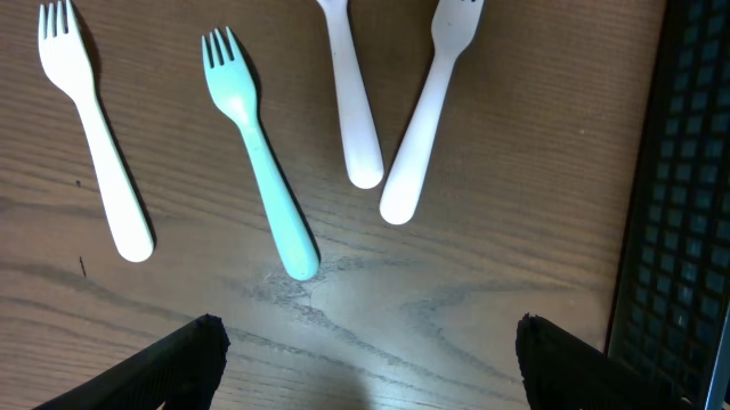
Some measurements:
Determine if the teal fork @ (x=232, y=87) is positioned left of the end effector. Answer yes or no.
yes

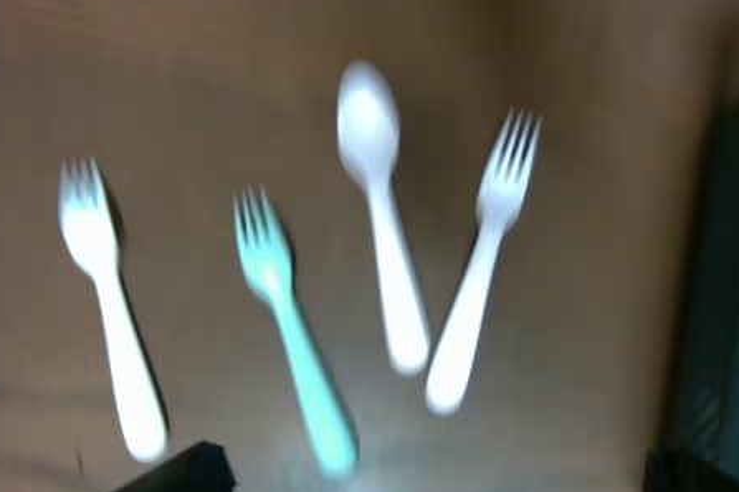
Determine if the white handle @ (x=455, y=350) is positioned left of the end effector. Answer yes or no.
no

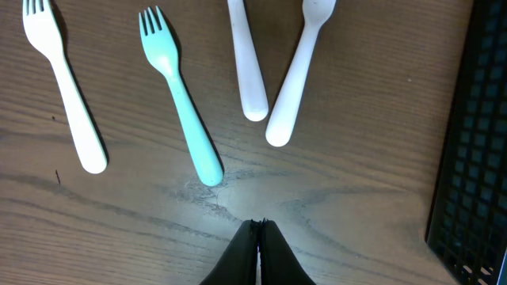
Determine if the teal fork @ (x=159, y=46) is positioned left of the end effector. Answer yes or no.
yes

